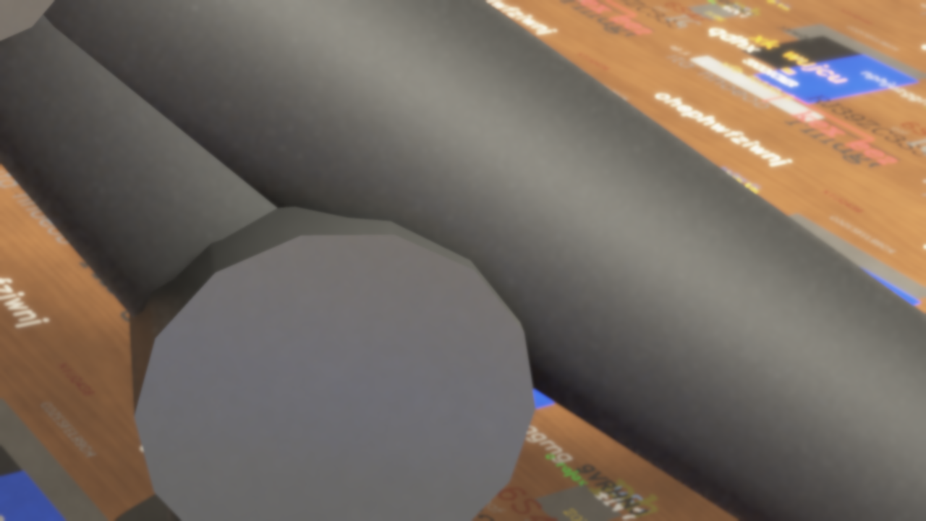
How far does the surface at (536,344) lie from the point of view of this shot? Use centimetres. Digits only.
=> 57.5
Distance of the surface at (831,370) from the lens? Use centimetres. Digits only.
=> 58.8
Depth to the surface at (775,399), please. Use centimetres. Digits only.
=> 58.5
